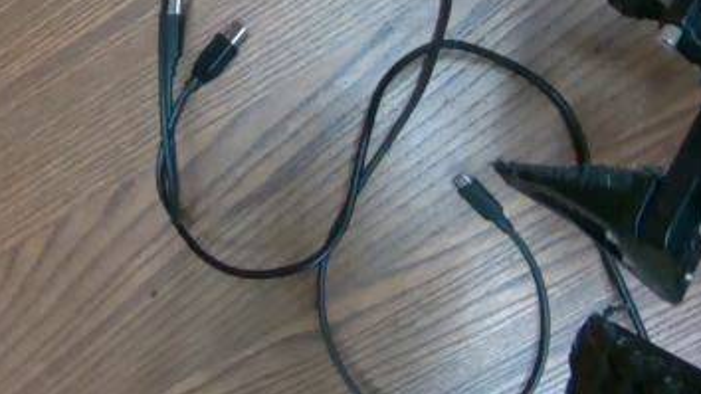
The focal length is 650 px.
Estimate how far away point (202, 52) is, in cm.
37.8
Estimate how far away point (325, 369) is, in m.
0.362
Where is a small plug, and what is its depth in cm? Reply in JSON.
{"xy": [218, 52], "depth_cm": 37.6}
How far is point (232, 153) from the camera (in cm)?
37.8
